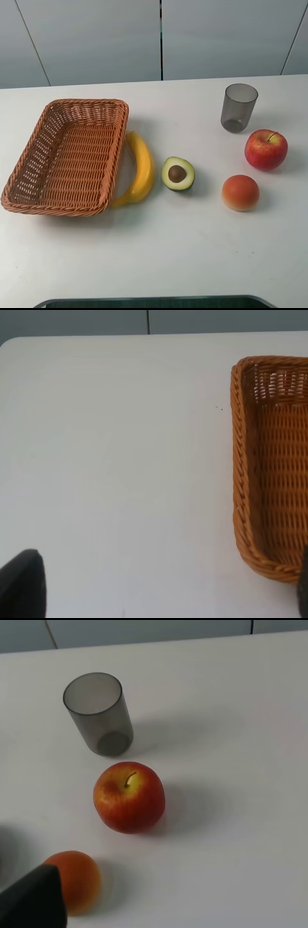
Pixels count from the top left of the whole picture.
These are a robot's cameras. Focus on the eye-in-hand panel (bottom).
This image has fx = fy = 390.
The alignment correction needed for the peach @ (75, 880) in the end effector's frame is 5.0 inches left and 6.7 inches down.
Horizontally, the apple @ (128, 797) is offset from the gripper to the left.
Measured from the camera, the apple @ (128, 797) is 16.1 inches away.
